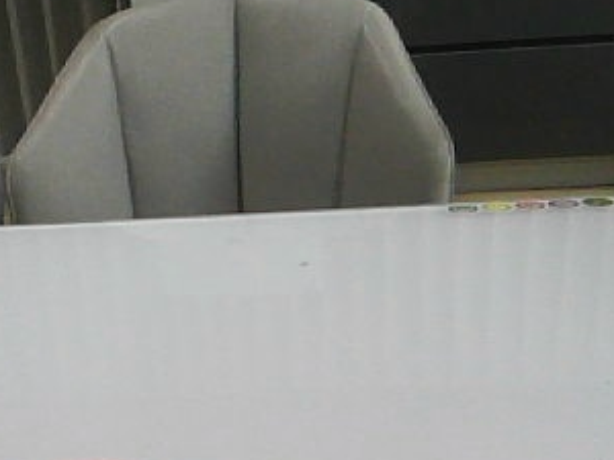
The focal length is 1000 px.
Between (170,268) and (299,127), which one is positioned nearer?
(170,268)

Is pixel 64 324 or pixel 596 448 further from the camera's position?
pixel 64 324

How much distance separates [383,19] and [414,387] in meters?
0.644

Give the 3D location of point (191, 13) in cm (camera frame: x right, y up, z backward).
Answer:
(-13.2, 24.5, -115.5)

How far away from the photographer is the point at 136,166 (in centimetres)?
112.8

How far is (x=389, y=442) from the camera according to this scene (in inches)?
20.28

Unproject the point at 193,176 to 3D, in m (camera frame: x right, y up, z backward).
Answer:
(-0.130, 0.061, -1.144)

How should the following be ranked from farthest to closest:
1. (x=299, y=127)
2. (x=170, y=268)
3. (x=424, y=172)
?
(x=299, y=127), (x=424, y=172), (x=170, y=268)

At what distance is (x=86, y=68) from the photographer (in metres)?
1.112

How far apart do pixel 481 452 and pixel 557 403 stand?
69 mm

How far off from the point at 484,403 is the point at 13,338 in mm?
313

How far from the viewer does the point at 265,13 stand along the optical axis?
1.152 metres

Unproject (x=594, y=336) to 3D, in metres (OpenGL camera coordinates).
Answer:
(0.177, -0.066, -0.629)

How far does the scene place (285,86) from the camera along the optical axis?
1130mm

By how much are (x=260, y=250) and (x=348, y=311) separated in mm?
142

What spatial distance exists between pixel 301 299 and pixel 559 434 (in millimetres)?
231

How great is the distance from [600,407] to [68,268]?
1.379ft

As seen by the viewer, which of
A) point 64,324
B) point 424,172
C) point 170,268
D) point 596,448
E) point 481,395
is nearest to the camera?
point 596,448

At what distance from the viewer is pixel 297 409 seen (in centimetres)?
55.1

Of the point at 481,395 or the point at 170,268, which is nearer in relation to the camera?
the point at 481,395

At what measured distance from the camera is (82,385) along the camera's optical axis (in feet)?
1.934

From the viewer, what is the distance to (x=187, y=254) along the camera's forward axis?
0.800m

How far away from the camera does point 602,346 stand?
24.17 inches
